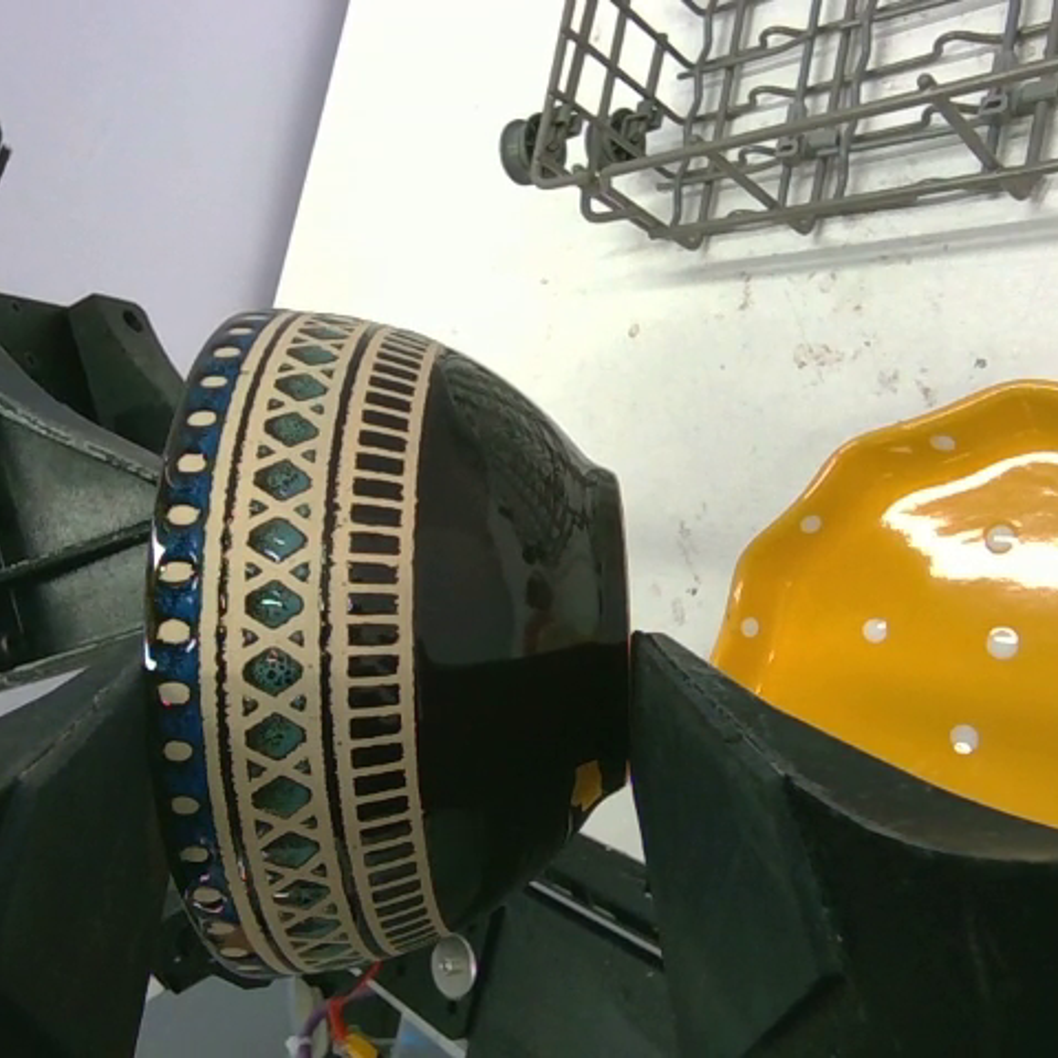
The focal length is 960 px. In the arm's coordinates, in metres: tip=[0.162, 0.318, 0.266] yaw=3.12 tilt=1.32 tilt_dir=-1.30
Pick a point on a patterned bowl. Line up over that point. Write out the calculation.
Patterned bowl: pixel (386, 629)
Going straight down, the gripper lands at: (950, 733)
Gap right in the image ≈ 0.023 m, after correcting for the viewing angle (in raw pixels, the point is left of the landing spot)
Gap up in the image ≈ -0.005 m, after correcting for the viewing angle (in raw pixels, the point is above the landing spot)
Image right, in the arm's axes = (cos(yaw), sin(yaw)) = (cos(3.12), sin(3.12)) = (-1.000, 0.022)
Image up, in the arm's axes = (-sin(yaw), cos(yaw)) = (-0.022, -1.000)
Move = gap right × image right + gap up × image up = 0.023 × (-1.000, 0.022) + (-0.005) × (-0.022, -1.000) = (-0.023, 0.006) m
Goal = tip + move = (0.162, 0.318) + (-0.023, 0.006) = (0.139, 0.324) m
Distance to move = √((-0.023)² + 0.006²) = 0.024 m
Lined up before moving (within 0.02 m)? 0.024 ≥ 0.02, so no
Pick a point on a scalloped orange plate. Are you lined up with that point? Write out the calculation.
Scalloped orange plate: pixel (1050, 600)
Going straight down, the gripper lands at: (950, 733)
Gap right in the image ≈ 0.034 m
Gap up in the image ≈ 0.035 m
Image right, in the arm's axes = (cos(yaw), sin(yaw)) = (cos(3.12), sin(3.12)) = (-1.000, 0.022)
Image up, in the arm's axes = (-sin(yaw), cos(yaw)) = (-0.022, -1.000)
Move = gap right × image right + gap up × image up = 0.034 × (-1.000, 0.022) + 0.035 × (-0.022, -1.000) = (-0.035, -0.034) m
Goal = tip + move = (0.162, 0.318) + (-0.035, -0.034) = (0.127, 0.284) m
Distance to move = √((-0.035)² + (-0.034)²) = 0.049 m
Lined up (within 0.02 m)? 0.049 ≥ 0.02, so no
